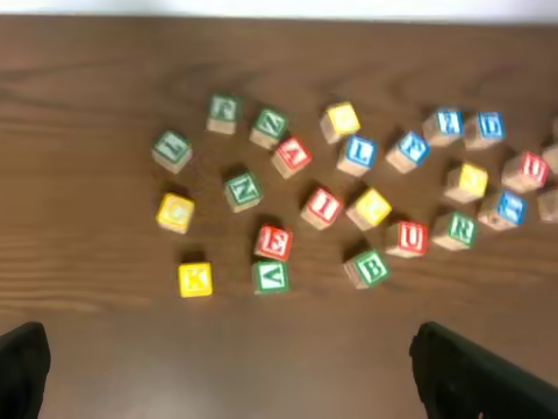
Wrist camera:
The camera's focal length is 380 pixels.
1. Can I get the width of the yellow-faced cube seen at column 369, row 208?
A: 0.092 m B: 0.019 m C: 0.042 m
C
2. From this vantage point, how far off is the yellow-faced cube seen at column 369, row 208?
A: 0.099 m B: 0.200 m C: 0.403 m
C
